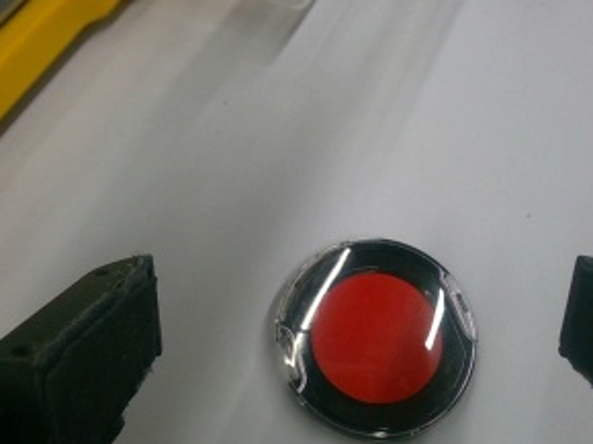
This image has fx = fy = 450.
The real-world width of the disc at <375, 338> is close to 63 millimeters.
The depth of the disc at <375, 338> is 139 millimeters.
